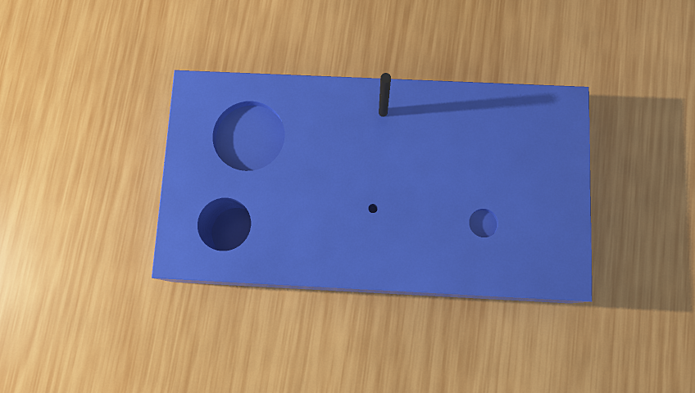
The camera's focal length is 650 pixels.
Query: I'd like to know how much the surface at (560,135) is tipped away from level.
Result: around 0 deg
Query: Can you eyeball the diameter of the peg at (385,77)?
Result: around 4 mm
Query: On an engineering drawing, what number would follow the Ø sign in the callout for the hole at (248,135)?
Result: around 35 mm
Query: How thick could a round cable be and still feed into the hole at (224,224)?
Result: around 26 mm
